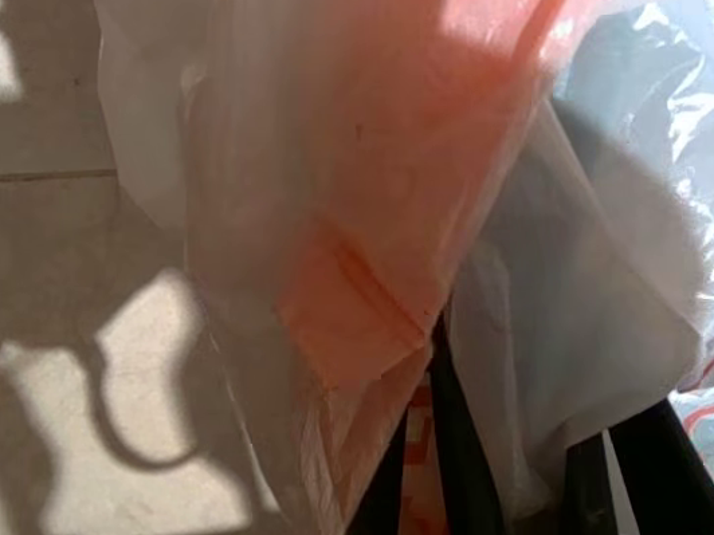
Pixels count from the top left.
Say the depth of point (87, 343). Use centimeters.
40.9
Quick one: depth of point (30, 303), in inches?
15.7
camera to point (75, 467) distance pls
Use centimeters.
42.8
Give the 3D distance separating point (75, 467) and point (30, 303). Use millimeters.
86
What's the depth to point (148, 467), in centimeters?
43.6
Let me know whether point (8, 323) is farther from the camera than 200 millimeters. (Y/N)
Y
